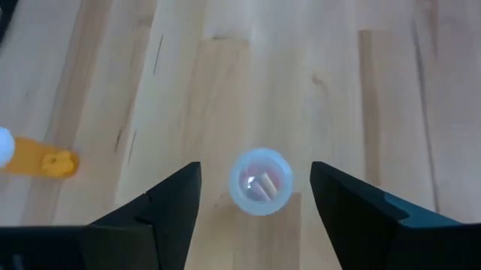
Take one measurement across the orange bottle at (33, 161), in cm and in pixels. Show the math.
Real span ≈ 2.1 cm
Edge pixels: (29, 174), (40, 143)
Apparent span = √((40 − 29)² + (174 − 143)²) = 33 px
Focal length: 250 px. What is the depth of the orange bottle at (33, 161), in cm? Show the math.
Distance from the camera = focal length × real span ÷ apparent span = 250 × 2.1 ÷ 33 = 15.9 cm
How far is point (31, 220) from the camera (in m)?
0.179
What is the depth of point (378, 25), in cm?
20.1
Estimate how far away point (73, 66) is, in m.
0.212
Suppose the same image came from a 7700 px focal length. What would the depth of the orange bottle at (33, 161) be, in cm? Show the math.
Distance from the camera = focal length × real span ÷ apparent span = 7700 × 2.1 ÷ 33 = 490.0 cm
